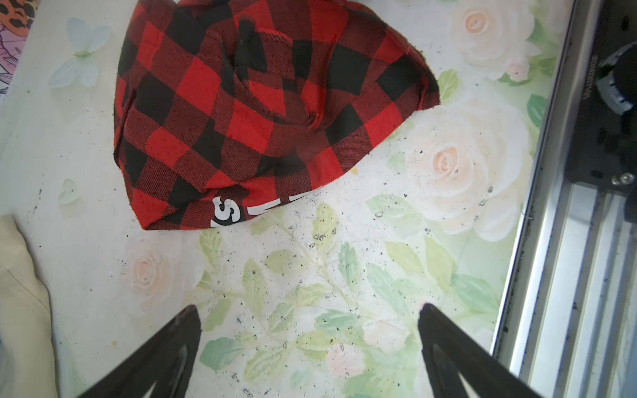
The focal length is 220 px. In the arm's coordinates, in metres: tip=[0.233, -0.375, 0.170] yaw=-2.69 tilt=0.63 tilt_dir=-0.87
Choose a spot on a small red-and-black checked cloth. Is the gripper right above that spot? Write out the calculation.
Small red-and-black checked cloth: pixel (262, 92)
Spot straight below the gripper: (333, 263)
Gap right in the image ~ -0.059 m
Gap up in the image ~ 0.153 m
Image right, in the arm's axes = (cos(yaw), sin(yaw)) = (cos(-2.69), sin(-2.69)) = (-0.900, -0.436)
Image up, in the arm's axes = (-sin(yaw), cos(yaw)) = (0.436, -0.900)
Move = gap right * image right + gap up * image up = -0.059 * (-0.900, -0.436) + 0.153 * (0.436, -0.900) = (0.120, -0.112) m
New position = tip + move = (0.233, -0.375) + (0.120, -0.112) = (0.353, -0.487) m
Length of the move = sqrt(0.120**2 + (-0.112)**2) = 0.164 m
Lined up (within 0.02 m)? 0.164 >= 0.02, so no
